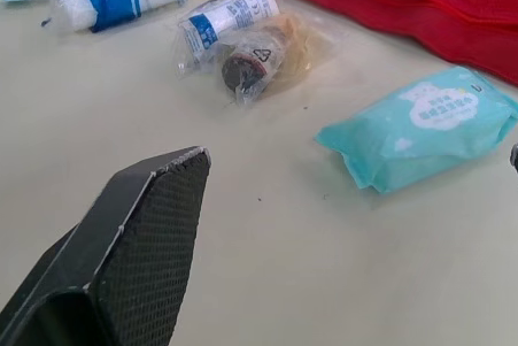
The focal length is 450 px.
Width-wise, the teal packet at pixel (448, 118) comes in at 1.9 inches.
The teal packet at pixel (448, 118) lies at roughly 8.7 inches from the camera.
